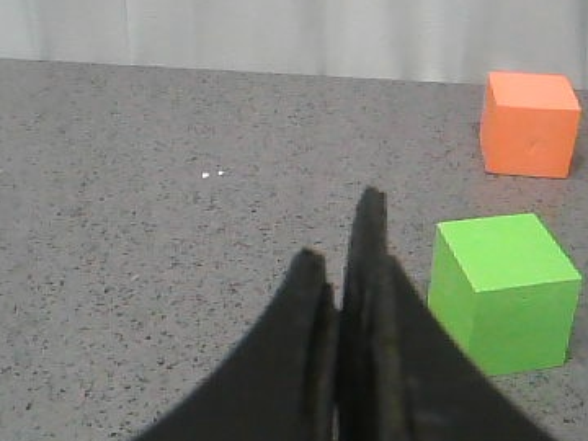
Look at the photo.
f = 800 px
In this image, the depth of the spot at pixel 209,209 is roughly 57.2 cm.
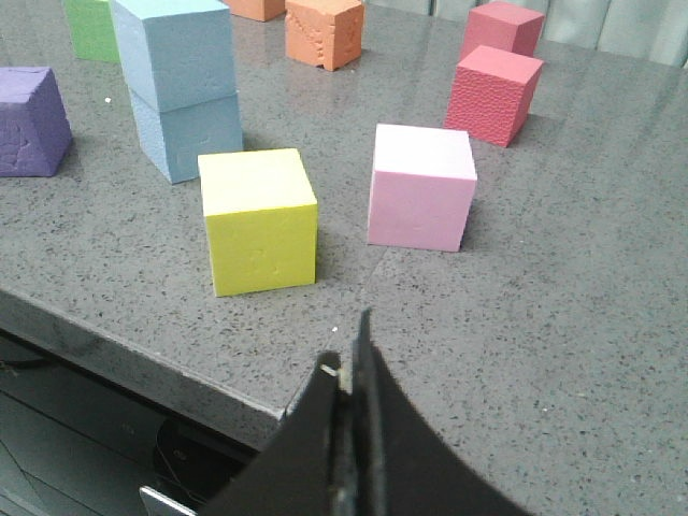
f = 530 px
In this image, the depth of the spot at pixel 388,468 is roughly 7.1 cm.
